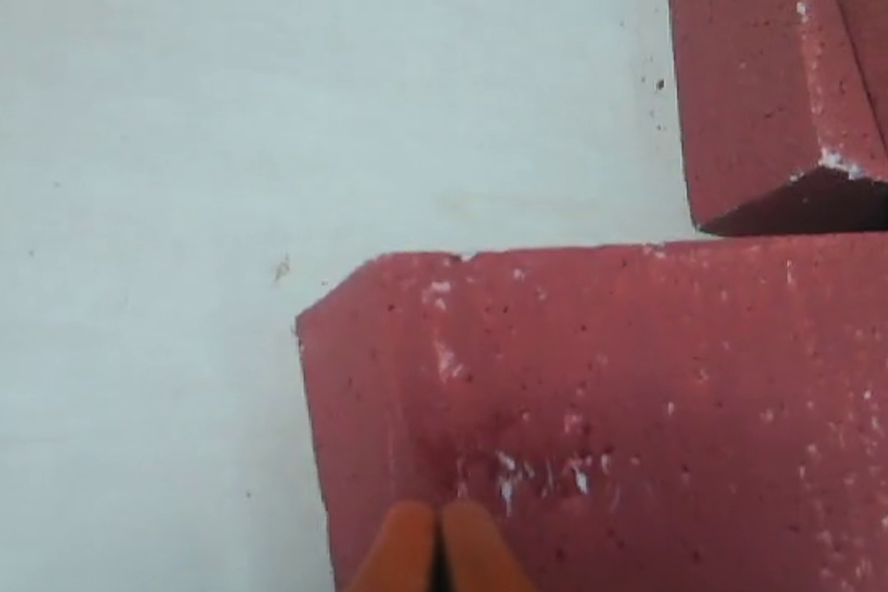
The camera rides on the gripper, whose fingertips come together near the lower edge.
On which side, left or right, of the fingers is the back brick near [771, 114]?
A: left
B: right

B: right

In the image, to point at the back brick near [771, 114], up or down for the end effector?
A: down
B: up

B: up

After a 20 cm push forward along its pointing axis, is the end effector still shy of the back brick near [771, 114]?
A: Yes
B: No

B: No

